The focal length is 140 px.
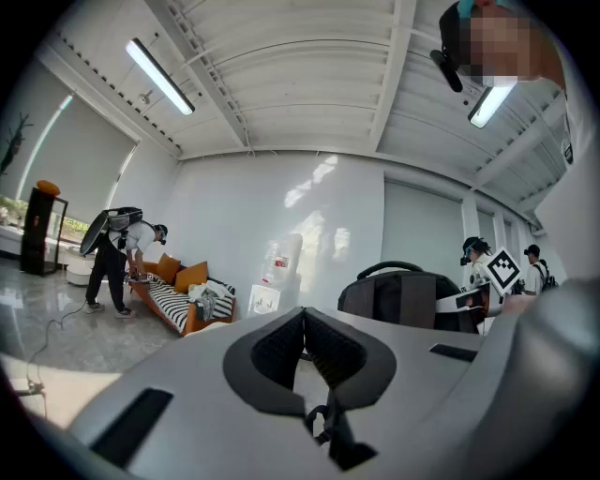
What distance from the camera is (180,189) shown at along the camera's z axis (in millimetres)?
2223

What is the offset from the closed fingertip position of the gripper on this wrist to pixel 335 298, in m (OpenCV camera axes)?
(0.365, 0.593, 1.341)

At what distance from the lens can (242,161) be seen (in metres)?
2.099

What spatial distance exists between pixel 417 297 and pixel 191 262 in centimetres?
247.1

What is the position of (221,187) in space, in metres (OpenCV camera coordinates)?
(-1.278, -0.848, 2.037)

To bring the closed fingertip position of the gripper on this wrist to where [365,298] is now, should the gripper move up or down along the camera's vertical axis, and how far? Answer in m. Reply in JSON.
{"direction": "down", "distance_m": 0.087}

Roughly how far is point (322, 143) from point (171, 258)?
2.829 meters

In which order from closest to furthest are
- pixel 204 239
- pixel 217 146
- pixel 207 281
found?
1. pixel 207 281
2. pixel 204 239
3. pixel 217 146

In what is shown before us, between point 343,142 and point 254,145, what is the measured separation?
1330mm

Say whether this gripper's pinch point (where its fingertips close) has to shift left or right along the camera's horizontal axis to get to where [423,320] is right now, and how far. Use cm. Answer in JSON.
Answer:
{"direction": "right", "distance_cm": 23.1}

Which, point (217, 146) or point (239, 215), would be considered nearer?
point (239, 215)

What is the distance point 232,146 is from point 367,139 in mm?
2094

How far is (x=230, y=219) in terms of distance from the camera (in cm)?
186.4

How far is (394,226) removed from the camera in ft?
5.294

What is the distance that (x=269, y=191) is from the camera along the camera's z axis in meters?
1.873

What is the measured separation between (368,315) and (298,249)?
4.423ft

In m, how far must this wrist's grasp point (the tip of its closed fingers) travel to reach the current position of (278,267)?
1.281

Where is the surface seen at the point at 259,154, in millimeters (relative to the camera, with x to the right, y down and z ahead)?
(-687, -1409, 2082)

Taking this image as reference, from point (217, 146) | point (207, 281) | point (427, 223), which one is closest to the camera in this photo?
point (207, 281)

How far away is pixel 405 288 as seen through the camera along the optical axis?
0.249 meters

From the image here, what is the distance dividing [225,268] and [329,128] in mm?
2310

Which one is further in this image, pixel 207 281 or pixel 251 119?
pixel 251 119

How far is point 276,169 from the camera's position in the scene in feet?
6.403

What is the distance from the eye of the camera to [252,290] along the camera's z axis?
1288 millimetres

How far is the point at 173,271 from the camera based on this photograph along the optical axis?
5.322ft

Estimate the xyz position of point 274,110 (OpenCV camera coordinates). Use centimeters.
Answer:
(-33.8, -164.4, 140.9)
